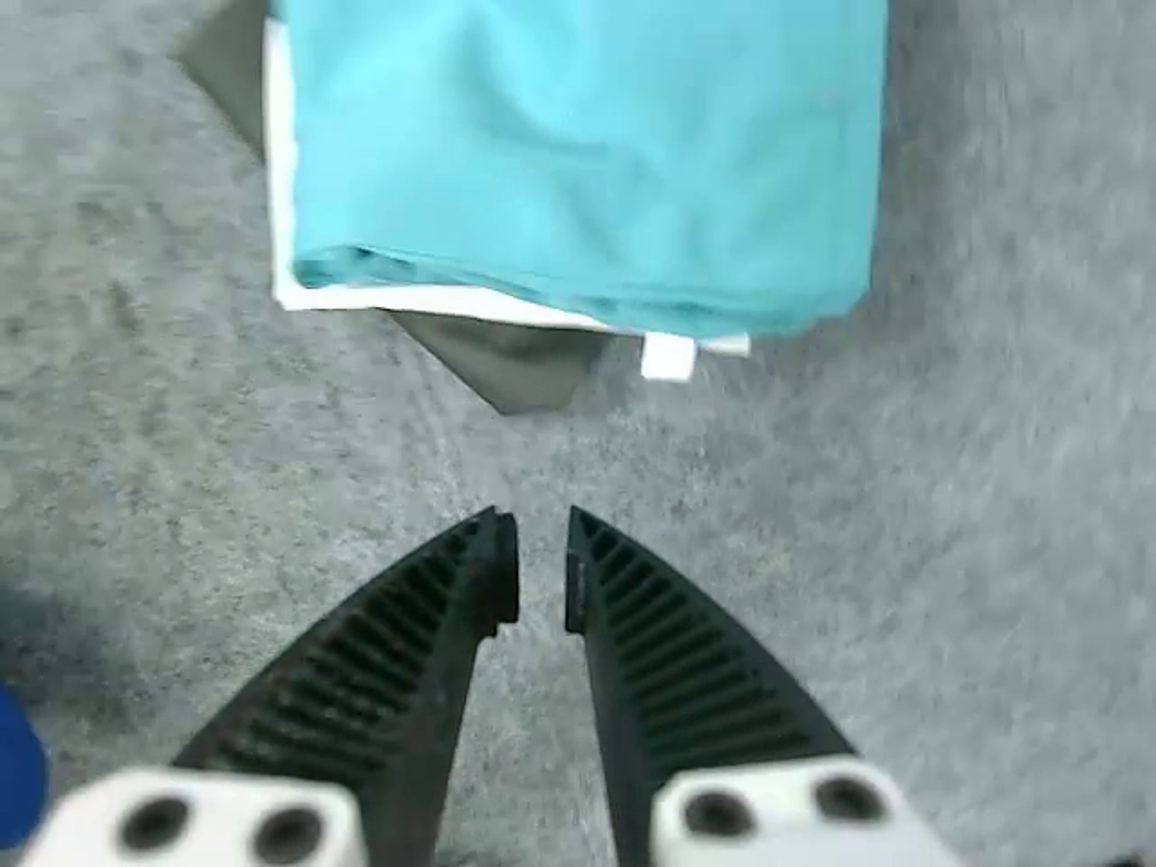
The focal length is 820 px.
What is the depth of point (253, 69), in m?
0.26
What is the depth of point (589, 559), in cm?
12.6
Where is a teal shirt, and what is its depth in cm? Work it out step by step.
Pixel: (578, 143)
Endpoints: (298, 168), (878, 168)
Apparent span = 878 − 298 = 580 px
True span ≈ 15.2 cm
Distance from the camera = focal length × true span ÷ apparent span = 820 × 15.2 ÷ 580 = 21.5 cm
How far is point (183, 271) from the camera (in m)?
0.27
